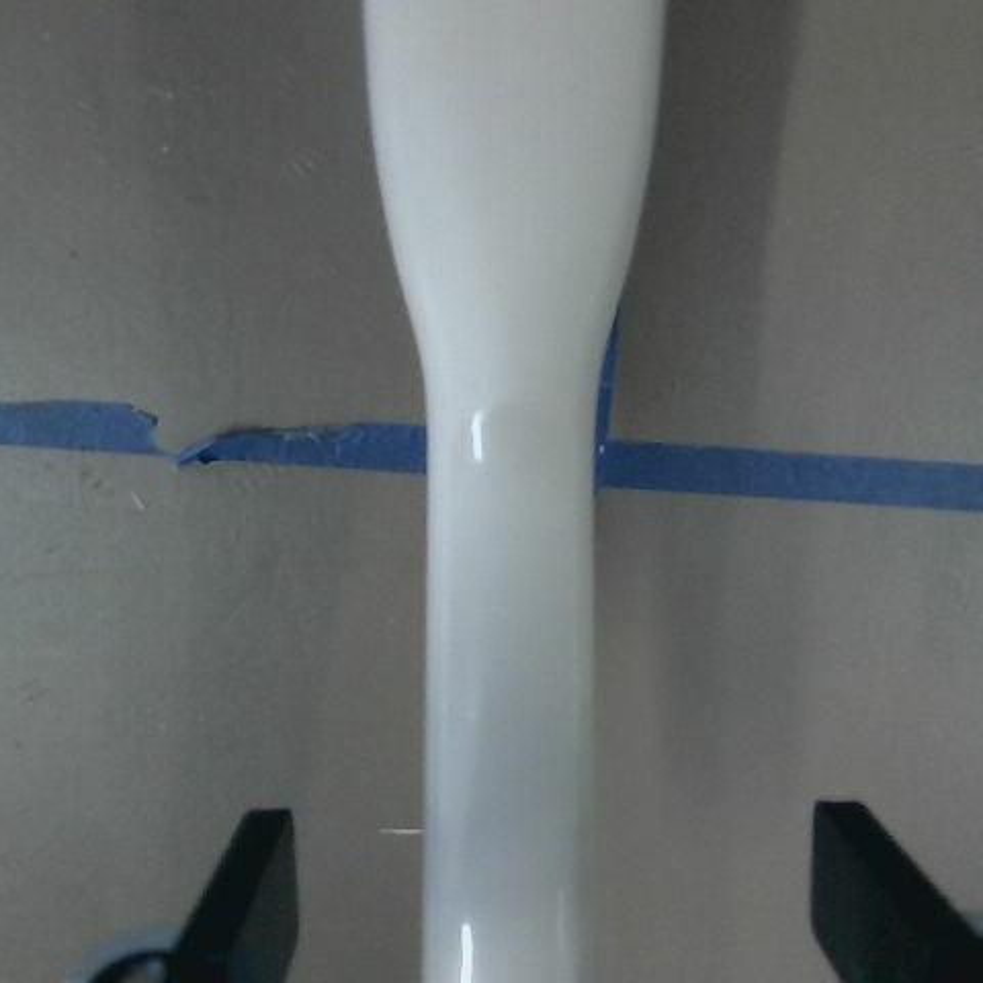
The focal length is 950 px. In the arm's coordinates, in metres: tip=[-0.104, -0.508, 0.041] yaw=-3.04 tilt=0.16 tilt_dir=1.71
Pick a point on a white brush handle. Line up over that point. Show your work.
White brush handle: pixel (513, 107)
Spot straight below the gripper: (551, 841)
Offset right in the image ≈ -0.006 m
Offset up in the image ≈ 0.114 m
Image right, in the arm's axes = (cos(yaw), sin(yaw)) = (cos(-3.04), sin(-3.04)) = (-0.995, -0.101)
Image up, in the arm's axes = (-sin(yaw), cos(yaw)) = (0.101, -0.995)
Move = offset right × image right + offset up × image up = -0.006 × (-0.995, -0.101) + 0.114 × (0.101, -0.995) = (0.017, -0.113) m
Goal = tip + move = (-0.104, -0.508) + (0.017, -0.113) = (-0.087, -0.621) m
Distance to move = √(0.017² + (-0.113)²) = 0.114 m
Already lined up (within 0.02 m)? 0.114 ≥ 0.02, so no
